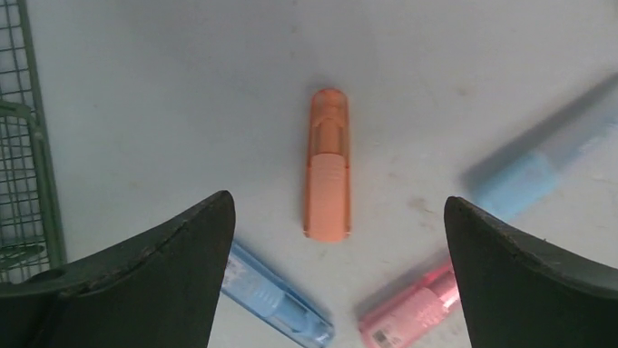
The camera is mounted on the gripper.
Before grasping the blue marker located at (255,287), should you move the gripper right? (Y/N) N
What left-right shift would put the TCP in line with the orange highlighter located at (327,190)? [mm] left by 6
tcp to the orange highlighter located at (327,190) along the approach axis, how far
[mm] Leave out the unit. 43
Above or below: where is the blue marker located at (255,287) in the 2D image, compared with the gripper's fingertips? below
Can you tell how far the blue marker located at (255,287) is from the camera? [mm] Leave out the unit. 218
